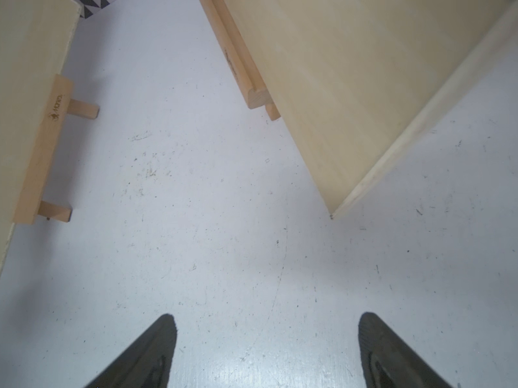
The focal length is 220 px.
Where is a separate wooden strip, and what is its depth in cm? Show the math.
Position in the image: (55, 112)
Edge pixels: (22, 223), (65, 77)
Apparent size = √((65 - 22)² + (223 - 77)²) = 152 px
Actual size ≈ 19.8 cm
Depth = focal length · actual size / apparent size = 220 · 19.8 / 152 = 28.7 cm
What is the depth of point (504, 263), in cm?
14.6
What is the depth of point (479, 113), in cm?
16.9
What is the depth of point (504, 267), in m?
0.146
